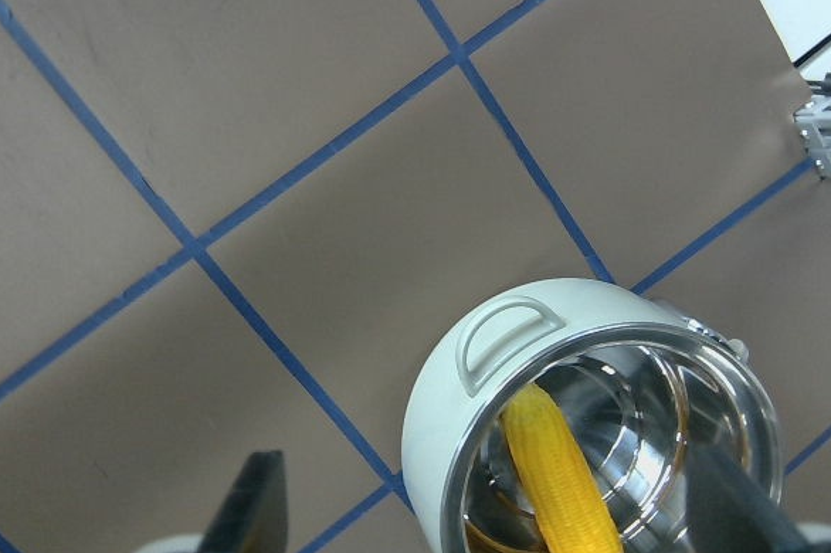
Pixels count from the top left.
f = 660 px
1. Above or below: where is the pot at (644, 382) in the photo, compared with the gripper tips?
above
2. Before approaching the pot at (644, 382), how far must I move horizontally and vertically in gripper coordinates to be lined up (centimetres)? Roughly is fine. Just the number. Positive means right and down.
(15, 10)
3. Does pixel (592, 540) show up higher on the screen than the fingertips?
no
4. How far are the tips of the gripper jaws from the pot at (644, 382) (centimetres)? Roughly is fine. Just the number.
38
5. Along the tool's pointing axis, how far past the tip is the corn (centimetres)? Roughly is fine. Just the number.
28
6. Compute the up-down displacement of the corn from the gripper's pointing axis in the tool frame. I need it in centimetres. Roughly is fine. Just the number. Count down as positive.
18
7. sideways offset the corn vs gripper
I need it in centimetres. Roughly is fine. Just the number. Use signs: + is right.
9
